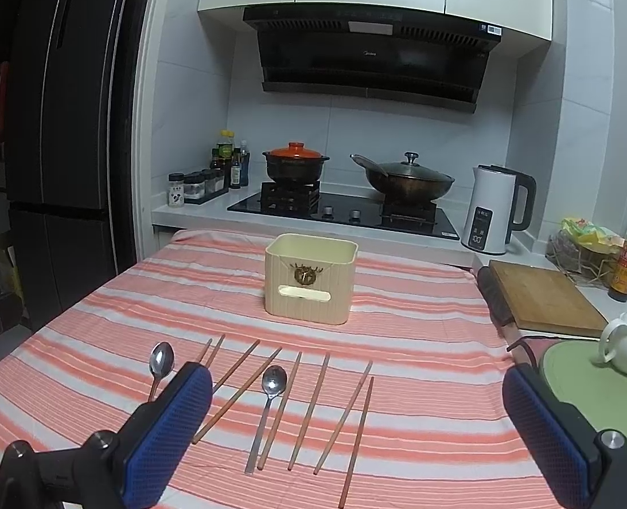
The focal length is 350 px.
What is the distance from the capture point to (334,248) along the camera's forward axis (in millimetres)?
719

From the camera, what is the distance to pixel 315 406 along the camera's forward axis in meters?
0.44

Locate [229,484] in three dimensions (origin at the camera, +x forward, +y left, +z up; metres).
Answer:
(0.314, 0.098, -0.245)

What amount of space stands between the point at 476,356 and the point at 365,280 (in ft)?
1.13

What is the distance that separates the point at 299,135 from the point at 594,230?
120.4cm

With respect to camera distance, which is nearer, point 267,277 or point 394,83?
point 267,277

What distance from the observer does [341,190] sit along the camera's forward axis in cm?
151.1

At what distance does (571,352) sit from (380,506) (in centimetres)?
38.4

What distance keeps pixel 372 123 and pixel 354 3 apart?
1.828ft

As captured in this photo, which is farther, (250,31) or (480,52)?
(250,31)

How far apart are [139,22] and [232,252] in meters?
0.79

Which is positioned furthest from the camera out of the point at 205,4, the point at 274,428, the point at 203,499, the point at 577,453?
the point at 205,4

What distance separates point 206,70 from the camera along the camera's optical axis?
1234mm

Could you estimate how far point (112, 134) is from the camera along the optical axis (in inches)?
37.58

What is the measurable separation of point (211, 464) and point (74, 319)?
0.43m

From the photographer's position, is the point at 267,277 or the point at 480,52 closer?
the point at 267,277

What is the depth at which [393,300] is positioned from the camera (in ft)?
2.44

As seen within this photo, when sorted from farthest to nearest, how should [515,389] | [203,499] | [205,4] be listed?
[205,4] > [203,499] > [515,389]

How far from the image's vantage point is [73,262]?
118.7cm

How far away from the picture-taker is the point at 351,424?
0.41m

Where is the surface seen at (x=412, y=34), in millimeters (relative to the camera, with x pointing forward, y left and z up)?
(1022, -323, 776)

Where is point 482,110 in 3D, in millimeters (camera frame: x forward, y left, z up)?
(1275, -695, 618)

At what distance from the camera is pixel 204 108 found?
130.2 centimetres
